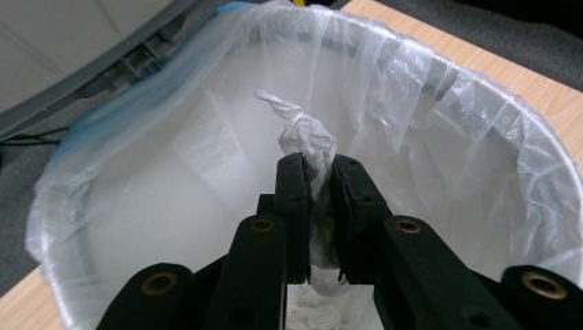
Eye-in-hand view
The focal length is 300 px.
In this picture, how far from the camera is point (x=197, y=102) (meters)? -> 0.188 m
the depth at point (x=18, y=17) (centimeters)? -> 10.6 cm
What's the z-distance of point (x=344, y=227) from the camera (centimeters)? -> 8.2 cm
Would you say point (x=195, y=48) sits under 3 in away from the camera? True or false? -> false
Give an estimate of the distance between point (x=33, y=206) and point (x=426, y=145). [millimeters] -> 197 mm
